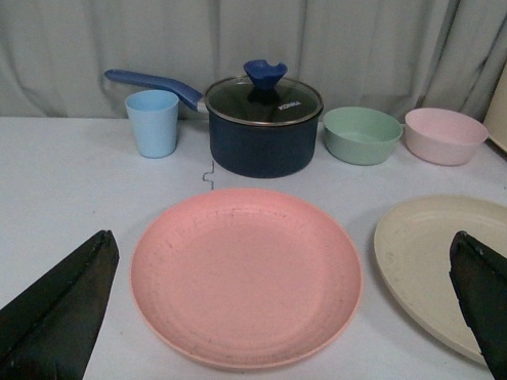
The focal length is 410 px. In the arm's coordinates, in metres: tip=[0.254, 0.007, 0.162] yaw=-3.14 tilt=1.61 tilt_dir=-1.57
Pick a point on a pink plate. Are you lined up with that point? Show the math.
Pink plate: at (248, 275)
Going straight down, the gripper lands: below the picture
Gap right in the picture ≈ 0.012 m
Gap up in the picture ≈ 0.234 m
Picture right, in the arm's axes = (cos(yaw), sin(yaw)) = (cos(-3.14), sin(-3.14)) = (-1.000, -0.002)
Picture up, in the arm's axes = (-sin(yaw), cos(yaw)) = (0.002, -1.000)
Move = gap right × picture right + gap up × picture up = 0.012 × (-1.000, -0.002) + 0.234 × (0.002, -1.000) = (-0.012, -0.234) m
New position = tip + move = (0.254, 0.007) + (-0.012, -0.234) = (0.242, -0.227) m
Length of the move = √((-0.012)² + (-0.234)²) = 0.234 m
Lined up (within 0.02 m)? 0.234 ≥ 0.02, so no
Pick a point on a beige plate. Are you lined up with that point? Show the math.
Beige plate: at (414, 235)
Going straight down, the gripper lands: below the picture
Gap right in the picture ≈ 0.203 m
Gap up in the picture ≈ 0.286 m
Picture right, in the arm's axes = (cos(yaw), sin(yaw)) = (cos(-3.14), sin(-3.14)) = (-1.000, -0.002)
Picture up, in the arm's axes = (-sin(yaw), cos(yaw)) = (0.002, -1.000)
Move = gap right × picture right + gap up × picture up = 0.203 × (-1.000, -0.002) + 0.286 × (0.002, -1.000) = (-0.202, -0.286) m
New position = tip + move = (0.254, 0.007) + (-0.202, -0.286) = (0.052, -0.279) m
Length of the move = √((-0.202)² + (-0.286)²) = 0.350 m
Lined up (within 0.02 m)? 0.350 ≥ 0.02, so no
